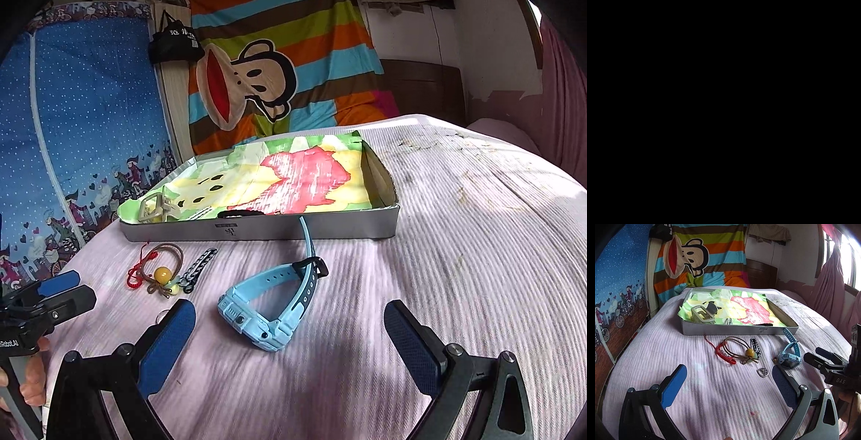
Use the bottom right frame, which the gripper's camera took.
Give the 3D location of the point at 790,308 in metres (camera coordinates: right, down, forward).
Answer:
(0.310, -0.139, 0.431)

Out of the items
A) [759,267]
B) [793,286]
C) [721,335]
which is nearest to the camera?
[721,335]

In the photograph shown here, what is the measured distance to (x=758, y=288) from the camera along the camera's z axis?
1.59 m

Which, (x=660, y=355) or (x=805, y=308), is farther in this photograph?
(x=805, y=308)

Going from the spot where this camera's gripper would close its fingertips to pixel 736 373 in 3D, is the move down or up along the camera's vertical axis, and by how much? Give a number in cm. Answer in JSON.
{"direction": "down", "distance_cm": 2.4}

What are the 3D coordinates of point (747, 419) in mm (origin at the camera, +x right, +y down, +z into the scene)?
(23, 103, 92)

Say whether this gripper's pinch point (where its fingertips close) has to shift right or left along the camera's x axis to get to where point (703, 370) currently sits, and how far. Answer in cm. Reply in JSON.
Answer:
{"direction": "left", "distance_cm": 3.7}

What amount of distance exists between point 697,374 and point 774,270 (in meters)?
2.01

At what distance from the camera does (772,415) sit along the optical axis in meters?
0.10

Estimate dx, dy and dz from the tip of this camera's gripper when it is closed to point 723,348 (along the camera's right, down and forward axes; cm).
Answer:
(-1.0, -1.1, 6.4)

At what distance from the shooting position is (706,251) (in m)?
1.06

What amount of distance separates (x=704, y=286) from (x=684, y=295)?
28.74 inches

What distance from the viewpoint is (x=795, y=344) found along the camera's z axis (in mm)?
215

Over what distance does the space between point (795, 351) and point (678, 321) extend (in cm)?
29.4

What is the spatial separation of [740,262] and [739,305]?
131.2cm

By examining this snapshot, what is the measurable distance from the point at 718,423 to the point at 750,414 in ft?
0.14

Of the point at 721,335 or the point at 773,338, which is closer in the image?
the point at 721,335

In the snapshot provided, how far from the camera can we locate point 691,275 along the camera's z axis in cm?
105.9

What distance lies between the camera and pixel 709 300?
35.7 cm

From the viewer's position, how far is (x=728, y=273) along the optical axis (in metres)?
1.20

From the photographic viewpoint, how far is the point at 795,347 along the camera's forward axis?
216mm

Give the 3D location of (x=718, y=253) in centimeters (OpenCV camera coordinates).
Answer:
(-15.0, -119.2, 110.4)

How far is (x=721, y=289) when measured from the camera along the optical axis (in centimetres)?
39.2

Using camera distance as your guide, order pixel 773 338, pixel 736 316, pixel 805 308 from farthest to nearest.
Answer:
pixel 805 308
pixel 736 316
pixel 773 338

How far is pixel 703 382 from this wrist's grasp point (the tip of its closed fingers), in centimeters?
4.5

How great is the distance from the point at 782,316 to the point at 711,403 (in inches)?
15.12

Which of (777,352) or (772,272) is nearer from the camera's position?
(777,352)
